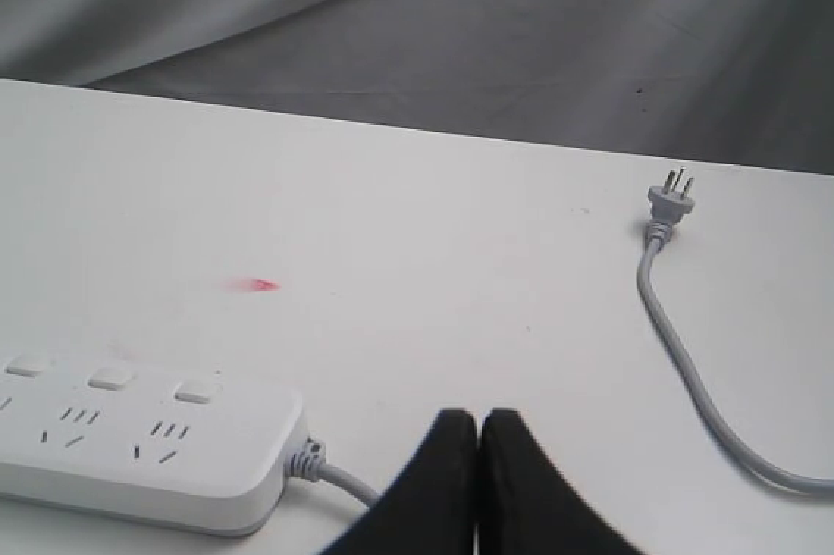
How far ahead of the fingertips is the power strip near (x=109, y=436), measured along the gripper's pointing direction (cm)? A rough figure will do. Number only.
16

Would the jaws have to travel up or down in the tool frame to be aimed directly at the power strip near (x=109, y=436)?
down

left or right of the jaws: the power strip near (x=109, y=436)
left

